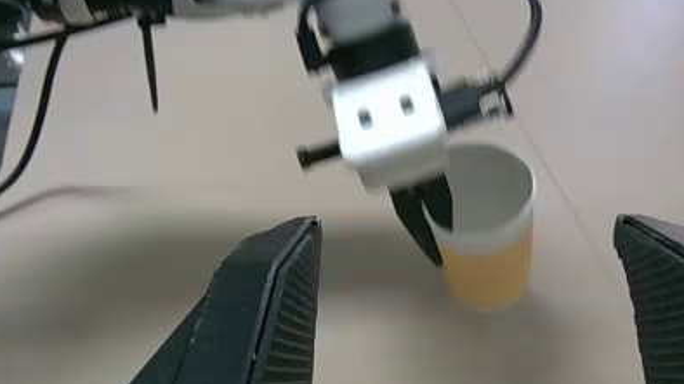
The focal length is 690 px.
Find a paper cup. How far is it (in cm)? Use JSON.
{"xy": [486, 245], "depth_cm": 38.3}
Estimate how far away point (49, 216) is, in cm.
43.4
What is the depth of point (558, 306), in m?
0.455
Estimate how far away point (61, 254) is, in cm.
41.6
